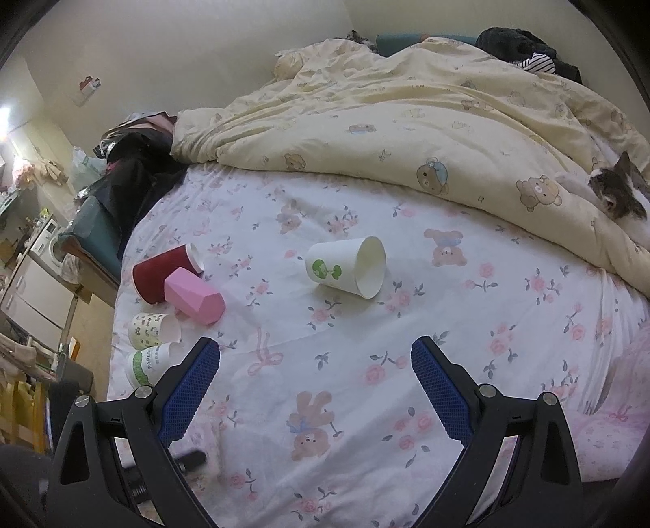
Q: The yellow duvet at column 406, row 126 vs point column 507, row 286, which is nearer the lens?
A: Point column 507, row 286.
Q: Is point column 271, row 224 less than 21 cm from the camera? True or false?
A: False.
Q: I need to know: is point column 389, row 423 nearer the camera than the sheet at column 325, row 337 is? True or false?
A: True.
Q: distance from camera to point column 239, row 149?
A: 58 cm.
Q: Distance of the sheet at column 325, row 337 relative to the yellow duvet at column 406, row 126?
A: 37 cm.
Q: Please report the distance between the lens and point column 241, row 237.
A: 45 cm.
